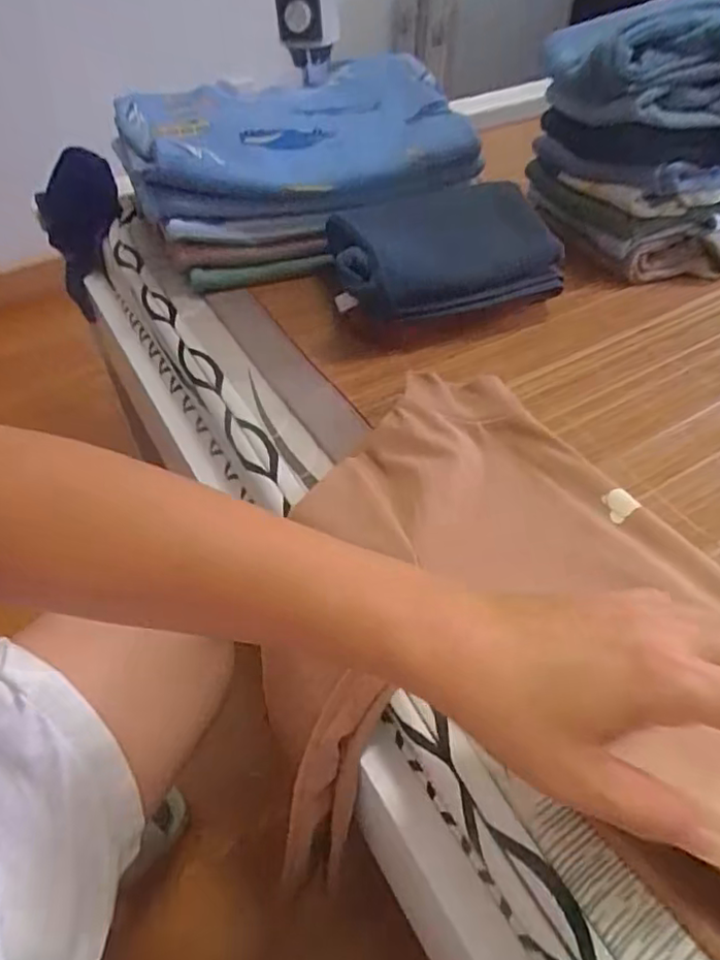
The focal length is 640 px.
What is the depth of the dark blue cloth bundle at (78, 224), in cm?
80.1
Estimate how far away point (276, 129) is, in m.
0.661
